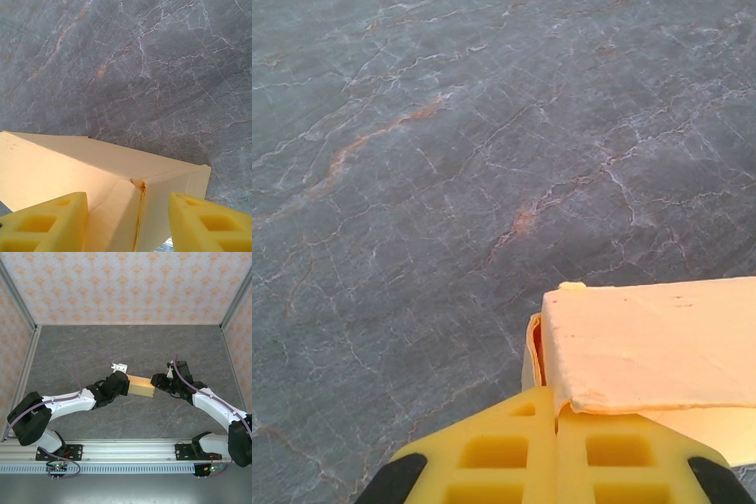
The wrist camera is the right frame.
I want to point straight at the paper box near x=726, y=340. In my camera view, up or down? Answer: Up
